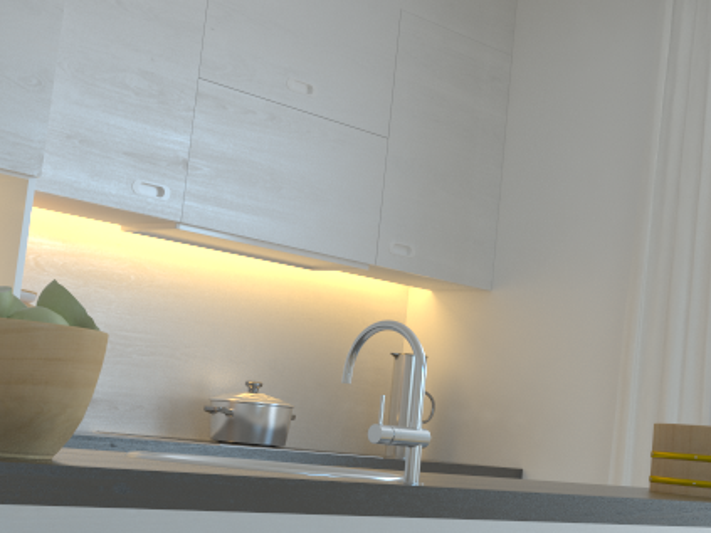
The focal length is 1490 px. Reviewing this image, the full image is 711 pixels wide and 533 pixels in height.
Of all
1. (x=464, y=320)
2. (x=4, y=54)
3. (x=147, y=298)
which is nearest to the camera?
(x=4, y=54)

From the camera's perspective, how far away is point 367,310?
5.30 metres

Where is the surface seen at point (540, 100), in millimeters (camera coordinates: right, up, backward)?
(649, 584, -5169)

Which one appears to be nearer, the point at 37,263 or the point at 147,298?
the point at 37,263

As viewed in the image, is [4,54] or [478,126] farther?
[478,126]

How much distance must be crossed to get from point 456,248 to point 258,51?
3.52ft

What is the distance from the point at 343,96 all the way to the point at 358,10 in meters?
0.29

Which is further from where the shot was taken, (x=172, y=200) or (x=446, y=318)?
(x=446, y=318)

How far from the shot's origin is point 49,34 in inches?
144

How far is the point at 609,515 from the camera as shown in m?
2.20

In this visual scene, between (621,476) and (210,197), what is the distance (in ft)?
5.05

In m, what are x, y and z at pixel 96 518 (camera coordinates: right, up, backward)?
(-0.26, -0.25, -1.54)

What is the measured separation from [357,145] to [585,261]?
0.88 meters

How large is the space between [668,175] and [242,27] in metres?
1.42

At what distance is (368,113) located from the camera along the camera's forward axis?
475 cm

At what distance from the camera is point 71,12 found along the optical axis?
394cm

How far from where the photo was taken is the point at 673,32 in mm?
4764

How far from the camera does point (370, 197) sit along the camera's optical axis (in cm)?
475

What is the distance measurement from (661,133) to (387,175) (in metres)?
0.90

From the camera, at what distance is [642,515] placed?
2.26 meters

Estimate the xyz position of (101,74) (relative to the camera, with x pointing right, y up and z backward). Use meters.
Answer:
(-0.67, 0.51, -4.00)

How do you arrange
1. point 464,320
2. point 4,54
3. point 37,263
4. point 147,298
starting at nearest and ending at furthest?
point 4,54
point 37,263
point 147,298
point 464,320

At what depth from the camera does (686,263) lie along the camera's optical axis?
15.0 ft
